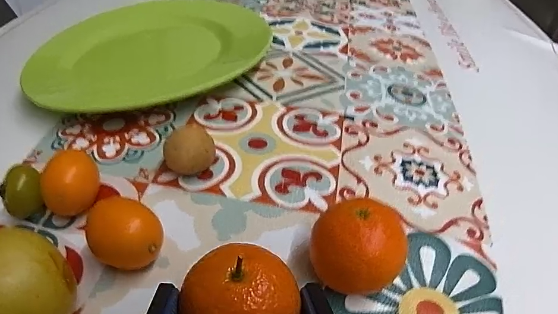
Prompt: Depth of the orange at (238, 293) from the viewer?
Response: 0.102 meters

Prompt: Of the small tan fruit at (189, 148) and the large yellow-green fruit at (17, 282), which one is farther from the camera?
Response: The small tan fruit

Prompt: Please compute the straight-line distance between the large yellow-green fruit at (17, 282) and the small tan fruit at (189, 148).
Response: 0.108 meters

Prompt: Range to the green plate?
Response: 0.301 meters

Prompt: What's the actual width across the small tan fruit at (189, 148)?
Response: 0.028 meters

